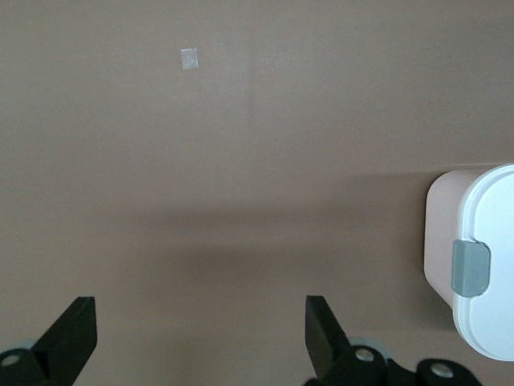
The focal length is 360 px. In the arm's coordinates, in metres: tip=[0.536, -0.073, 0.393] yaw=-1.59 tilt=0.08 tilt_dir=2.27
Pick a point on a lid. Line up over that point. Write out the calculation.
Lid: at (482, 281)
Where the gripper would land: (232, 174)
Offset right in the picture: about 0.292 m
Offset up in the picture: about -0.106 m
Picture right, in the arm's axes = (cos(yaw), sin(yaw)) = (cos(-1.59), sin(-1.59)) = (-0.019, -1.000)
Picture up, in the arm's axes = (-sin(yaw), cos(yaw)) = (1.000, -0.019)
Move = offset right * picture right + offset up * picture up = 0.292 * (-0.019, -1.000) + (-0.106) * (1.000, -0.019) = (-0.112, -0.290) m
Goal = tip + move = (0.536, -0.073) + (-0.112, -0.290) = (0.424, -0.363) m
Distance to move = sqrt((-0.112)^2 + (-0.290)^2) = 0.311 m
Lined up to begin with (within 0.02 m)? 0.311 >= 0.02, so no
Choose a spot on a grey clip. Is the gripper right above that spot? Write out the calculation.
Grey clip: at (472, 257)
Where the gripper would land: (232, 174)
Offset right in the picture: about 0.280 m
Offset up in the picture: about -0.078 m
Picture right, in the arm's axes = (cos(yaw), sin(yaw)) = (cos(-1.59), sin(-1.59)) = (-0.019, -1.000)
Picture up, in the arm's axes = (-sin(yaw), cos(yaw)) = (1.000, -0.019)
Move = offset right * picture right + offset up * picture up = 0.280 * (-0.019, -1.000) + (-0.078) * (1.000, -0.019) = (-0.083, -0.279) m
Goal = tip + move = (0.536, -0.073) + (-0.083, -0.279) = (0.453, -0.352) m
Distance to move = sqrt((-0.083)^2 + (-0.279)^2) = 0.291 m
Lined up (within 0.02 m)? 0.291 >= 0.02, so no
